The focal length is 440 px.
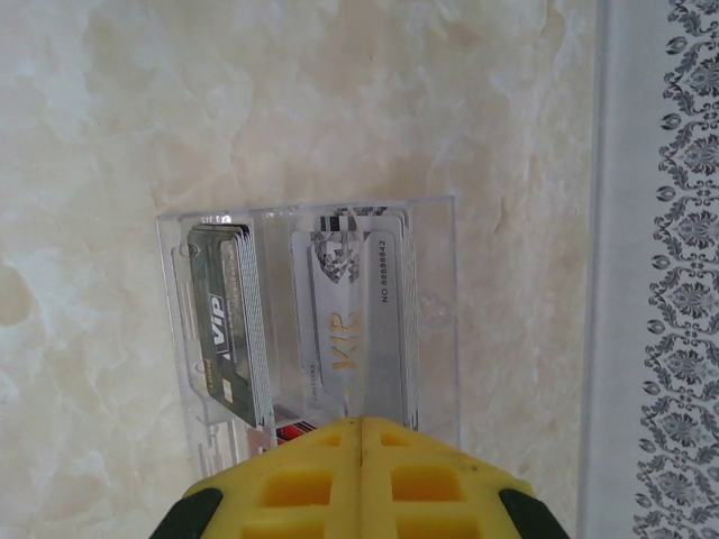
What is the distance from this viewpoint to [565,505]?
43.4 centimetres

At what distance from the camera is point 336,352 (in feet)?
0.622

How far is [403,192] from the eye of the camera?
0.286m

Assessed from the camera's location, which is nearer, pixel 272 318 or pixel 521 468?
pixel 272 318

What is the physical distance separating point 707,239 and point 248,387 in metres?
0.378

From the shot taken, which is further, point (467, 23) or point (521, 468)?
point (521, 468)

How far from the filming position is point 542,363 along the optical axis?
385 millimetres

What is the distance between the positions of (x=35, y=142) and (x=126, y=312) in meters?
0.083

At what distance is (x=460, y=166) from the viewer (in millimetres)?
308

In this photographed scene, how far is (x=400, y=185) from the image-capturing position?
0.284 m

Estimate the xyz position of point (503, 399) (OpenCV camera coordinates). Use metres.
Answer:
(0.119, 0.103, 0.364)

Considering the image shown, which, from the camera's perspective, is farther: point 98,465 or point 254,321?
point 98,465

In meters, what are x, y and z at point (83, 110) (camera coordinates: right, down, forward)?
(-0.121, -0.072, 0.192)

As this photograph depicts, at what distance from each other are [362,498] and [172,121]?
0.203 m

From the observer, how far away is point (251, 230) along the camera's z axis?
0.181 meters

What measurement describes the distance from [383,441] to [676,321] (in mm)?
407

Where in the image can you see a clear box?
(433, 293)

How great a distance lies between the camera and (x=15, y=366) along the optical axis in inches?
7.51
